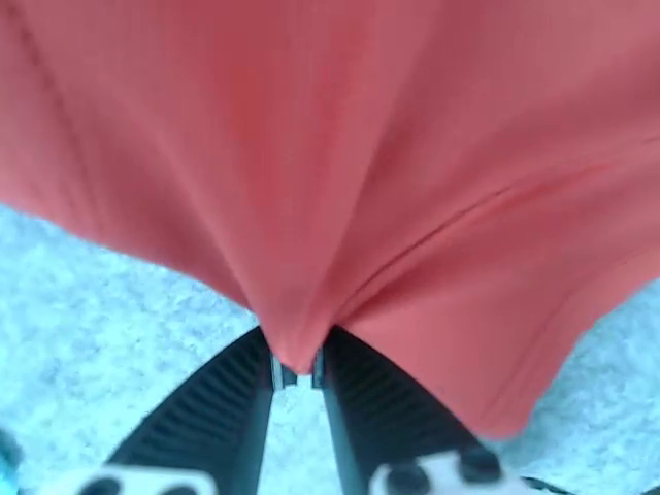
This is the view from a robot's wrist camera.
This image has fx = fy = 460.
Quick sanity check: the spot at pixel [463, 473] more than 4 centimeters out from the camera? Yes.
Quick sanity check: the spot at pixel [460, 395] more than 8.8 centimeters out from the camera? Yes.
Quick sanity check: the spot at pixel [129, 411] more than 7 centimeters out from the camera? Yes.
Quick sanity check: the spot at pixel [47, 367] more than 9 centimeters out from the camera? Yes.
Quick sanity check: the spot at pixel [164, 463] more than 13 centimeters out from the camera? No.
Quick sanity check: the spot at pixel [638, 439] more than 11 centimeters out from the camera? Yes.
